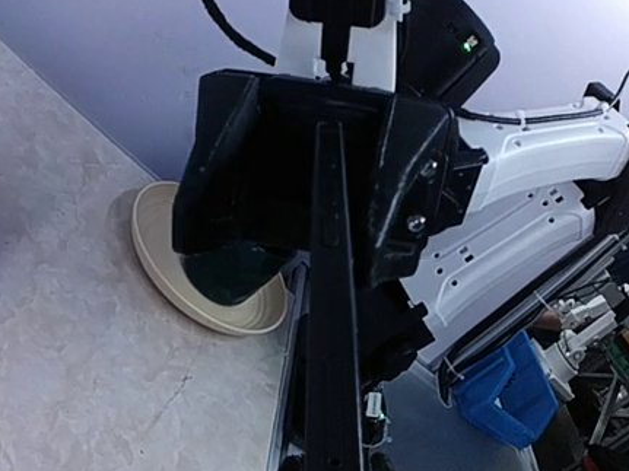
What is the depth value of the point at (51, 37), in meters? The camera is 0.599 meters from the point at (51, 37).
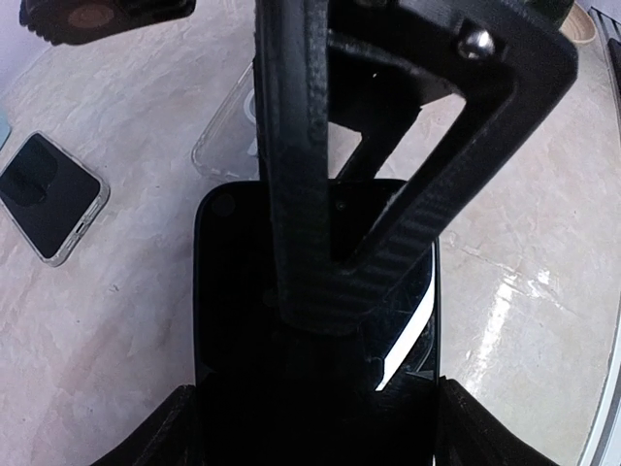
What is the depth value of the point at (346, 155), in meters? The camera is 0.215 meters from the point at (346, 155).
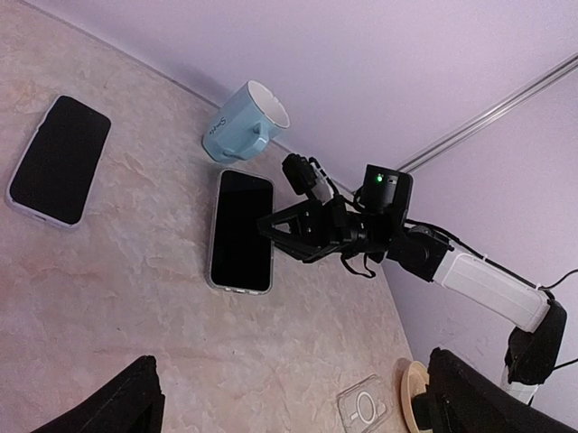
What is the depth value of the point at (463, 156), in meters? The camera is 0.807 meters from the point at (463, 156).
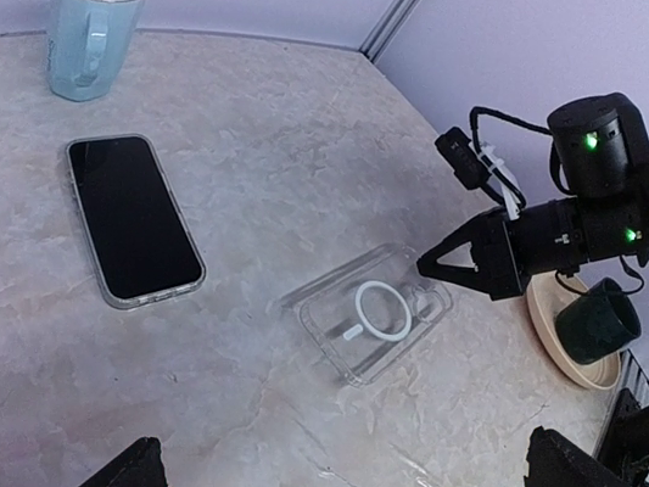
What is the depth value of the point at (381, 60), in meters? The camera is 0.816 meters from the point at (381, 60).
